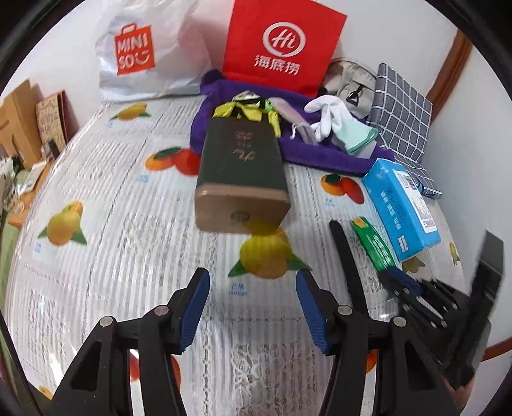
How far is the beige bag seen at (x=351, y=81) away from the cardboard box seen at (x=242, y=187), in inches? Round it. 18 in
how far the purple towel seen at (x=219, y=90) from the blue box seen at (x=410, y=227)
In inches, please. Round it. approx 15 in
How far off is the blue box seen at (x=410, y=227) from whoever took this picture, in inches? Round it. 8 in or so.
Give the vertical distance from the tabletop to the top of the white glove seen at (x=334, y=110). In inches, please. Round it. Its top is 3 in up.
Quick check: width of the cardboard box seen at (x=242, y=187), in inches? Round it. That'd be about 3 in.
